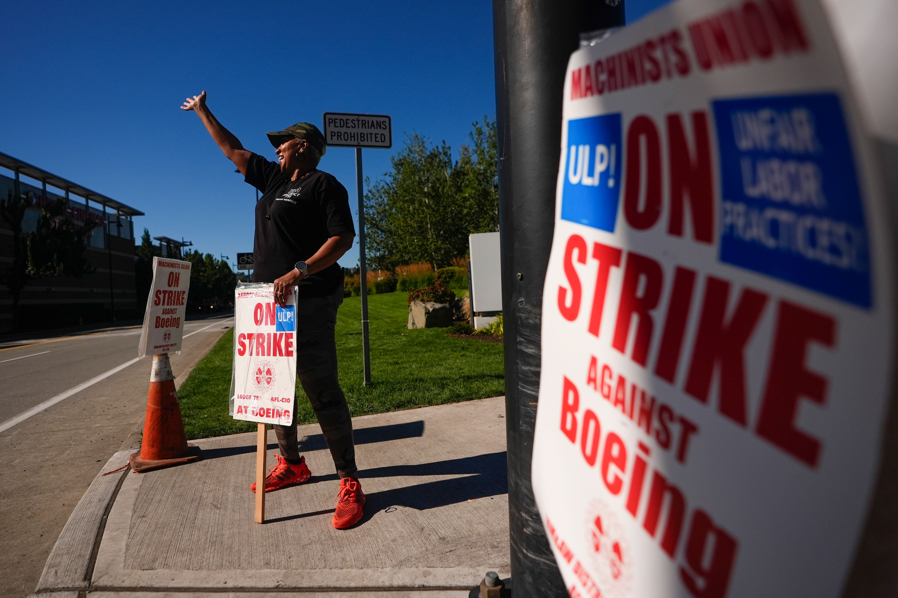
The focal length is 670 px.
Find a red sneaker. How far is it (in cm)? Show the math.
Position in the image: (285, 475)
Opposite edges: (250, 486), (308, 467)
Size in pixels = √((308 − 250)² + (486 − 467)²) = 61 px
Real size ≈ 28.5 cm
Distance from the camera = focal length × real size ÷ size in pixels = 670 × 28.5 ÷ 61 = 313.0 cm
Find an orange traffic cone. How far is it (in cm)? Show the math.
Position in the image: (162, 424)
Opposite edges: (162, 466), (163, 353)
Size in pixels = √((163 − 162)² + (466 − 353)²) = 113 px
Real size ≈ 60.2 cm
Distance from the camera = focal length × real size ÷ size in pixels = 670 × 60.2 ÷ 113 = 356.9 cm
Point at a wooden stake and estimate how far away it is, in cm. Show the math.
Position in the image: (260, 471)
Opposite edges: (259, 523), (262, 423)
Size in pixels = √((262 − 259)² + (523 − 423)²) = 100 px
Real size ≈ 41.2 cm
Distance from the camera = focal length × real size ÷ size in pixels = 670 × 41.2 ÷ 100 = 276.0 cm
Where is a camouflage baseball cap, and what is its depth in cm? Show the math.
Position in the image: (300, 133)
Opposite edges: (268, 133), (323, 138)
Size in pixels = √((323 − 268)² + (138 − 133)²) = 55 px
Real size ≈ 24.2 cm
Distance from the camera = focal length × real size ÷ size in pixels = 670 × 24.2 ÷ 55 = 294.8 cm
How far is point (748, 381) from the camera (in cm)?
94.0
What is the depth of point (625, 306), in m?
1.094
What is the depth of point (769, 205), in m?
0.922
